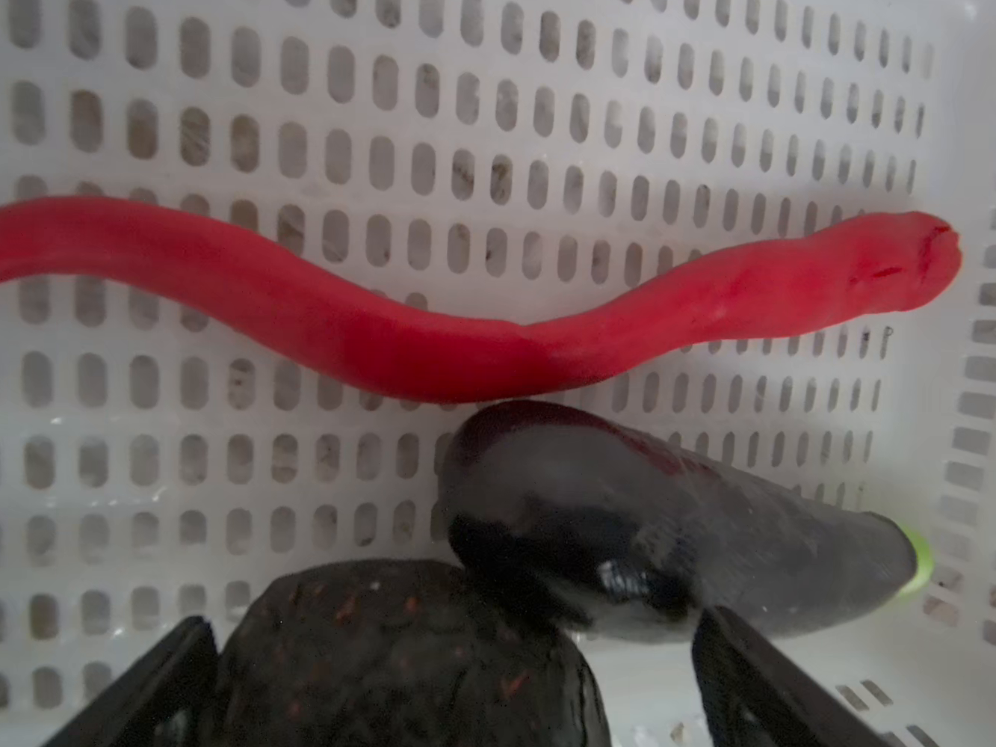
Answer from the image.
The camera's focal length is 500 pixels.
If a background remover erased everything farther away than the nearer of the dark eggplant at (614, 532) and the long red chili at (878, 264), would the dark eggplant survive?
yes

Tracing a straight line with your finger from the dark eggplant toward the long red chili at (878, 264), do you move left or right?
right

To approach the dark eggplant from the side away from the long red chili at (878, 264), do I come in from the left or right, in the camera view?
left

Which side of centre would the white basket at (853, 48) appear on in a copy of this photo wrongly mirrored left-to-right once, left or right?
left

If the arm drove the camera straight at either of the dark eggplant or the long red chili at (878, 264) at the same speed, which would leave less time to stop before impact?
the dark eggplant

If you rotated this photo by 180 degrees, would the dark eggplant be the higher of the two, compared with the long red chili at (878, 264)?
yes

